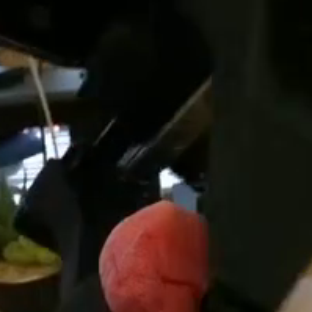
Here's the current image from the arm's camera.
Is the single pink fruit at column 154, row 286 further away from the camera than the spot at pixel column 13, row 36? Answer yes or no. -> No
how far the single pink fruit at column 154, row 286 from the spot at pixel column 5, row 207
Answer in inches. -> Approximately 16.3 inches
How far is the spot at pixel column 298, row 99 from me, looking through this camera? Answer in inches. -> Approximately 3.9 inches
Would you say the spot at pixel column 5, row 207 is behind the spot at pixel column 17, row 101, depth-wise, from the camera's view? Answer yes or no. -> No
